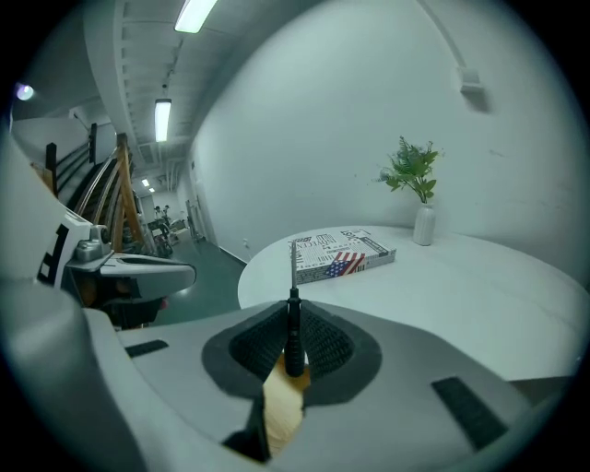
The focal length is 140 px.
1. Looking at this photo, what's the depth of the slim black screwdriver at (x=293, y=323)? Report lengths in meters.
~0.102 m.
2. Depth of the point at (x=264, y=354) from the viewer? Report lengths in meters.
~0.071 m.
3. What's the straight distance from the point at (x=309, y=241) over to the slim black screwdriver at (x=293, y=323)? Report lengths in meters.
~0.316 m.
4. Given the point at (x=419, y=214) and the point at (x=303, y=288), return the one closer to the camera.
The point at (x=303, y=288).
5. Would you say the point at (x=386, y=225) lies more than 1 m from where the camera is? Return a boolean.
False
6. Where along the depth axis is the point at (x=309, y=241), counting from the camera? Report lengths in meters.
~0.411 m.
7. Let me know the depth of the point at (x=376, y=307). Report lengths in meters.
~0.197 m.
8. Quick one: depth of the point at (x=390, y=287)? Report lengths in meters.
~0.230 m.
